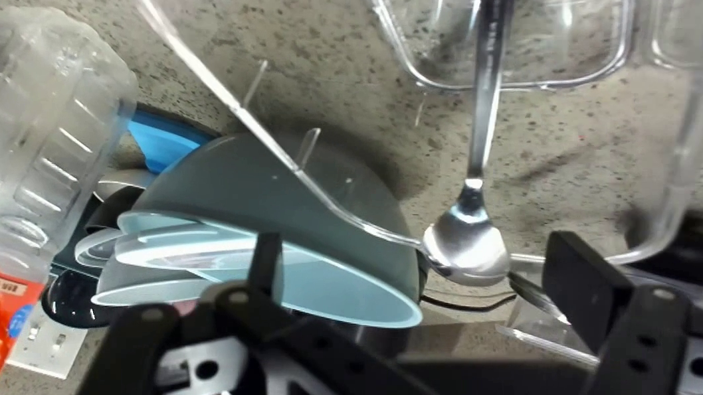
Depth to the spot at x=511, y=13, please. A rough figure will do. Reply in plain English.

Its depth is about 19cm.

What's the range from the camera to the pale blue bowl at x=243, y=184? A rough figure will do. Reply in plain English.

Maybe 27cm.

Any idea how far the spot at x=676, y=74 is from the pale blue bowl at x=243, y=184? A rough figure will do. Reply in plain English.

~21cm

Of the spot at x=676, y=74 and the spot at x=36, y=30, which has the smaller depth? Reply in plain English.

Should be the spot at x=676, y=74.

